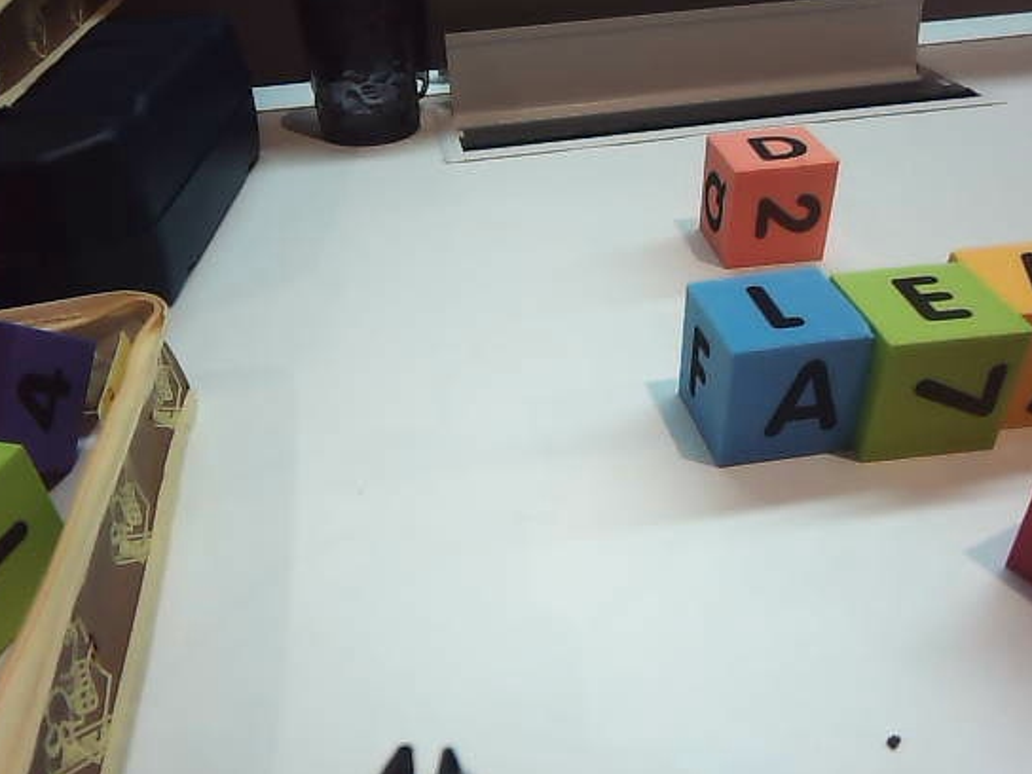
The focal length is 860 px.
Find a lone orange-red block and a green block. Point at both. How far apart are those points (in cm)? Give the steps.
Lone orange-red block: pixel (771, 196), depth ≈ 41.5 cm
Green block: pixel (932, 355), depth ≈ 28.6 cm
Difference across the image ≈ 9.0 cm
Depth difference = 41.5 − 28.6 = 12.9 cm
Total distance = √(difference across the image² + depth difference²) = √(9.0² + 12.9²) = 15.7 cm
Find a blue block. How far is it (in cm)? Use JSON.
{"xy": [776, 365], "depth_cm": 29.0}
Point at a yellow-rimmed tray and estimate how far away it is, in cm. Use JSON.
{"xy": [122, 551], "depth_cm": 26.6}
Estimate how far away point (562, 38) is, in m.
0.64
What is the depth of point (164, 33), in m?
0.53
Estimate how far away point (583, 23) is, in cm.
64.0
